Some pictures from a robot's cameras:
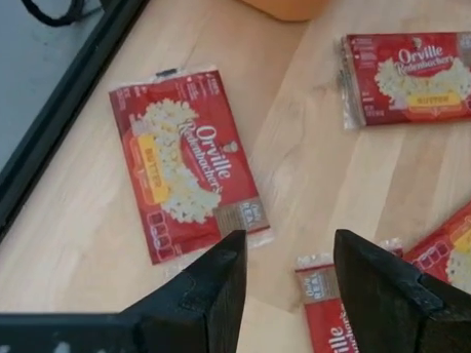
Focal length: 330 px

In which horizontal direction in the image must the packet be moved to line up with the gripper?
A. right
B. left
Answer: B.
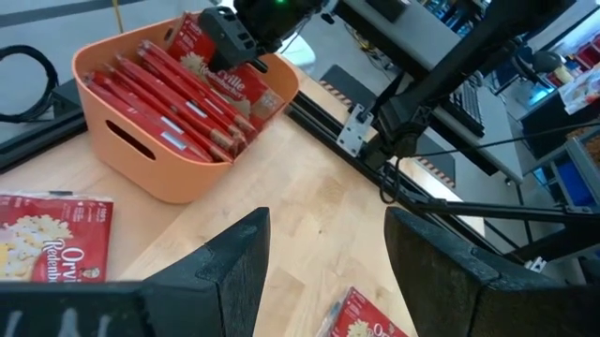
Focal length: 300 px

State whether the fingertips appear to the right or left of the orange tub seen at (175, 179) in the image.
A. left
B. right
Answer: B.
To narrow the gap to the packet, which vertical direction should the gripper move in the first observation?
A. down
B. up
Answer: B.
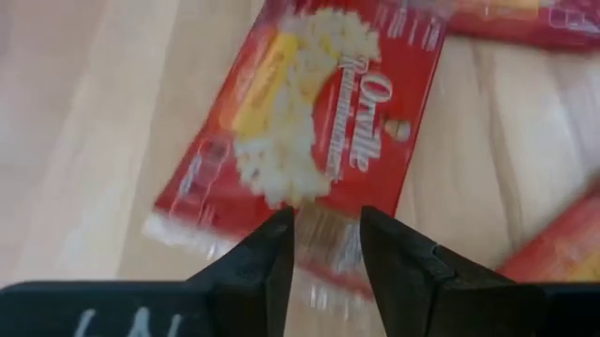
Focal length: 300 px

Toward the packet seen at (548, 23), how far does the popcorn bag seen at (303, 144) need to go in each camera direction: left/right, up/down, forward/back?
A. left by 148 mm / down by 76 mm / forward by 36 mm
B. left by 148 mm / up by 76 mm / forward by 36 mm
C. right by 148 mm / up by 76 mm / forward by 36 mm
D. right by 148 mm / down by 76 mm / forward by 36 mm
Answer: C.
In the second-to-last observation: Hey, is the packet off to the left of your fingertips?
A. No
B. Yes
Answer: B.
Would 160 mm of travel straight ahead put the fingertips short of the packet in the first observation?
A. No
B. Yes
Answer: B.
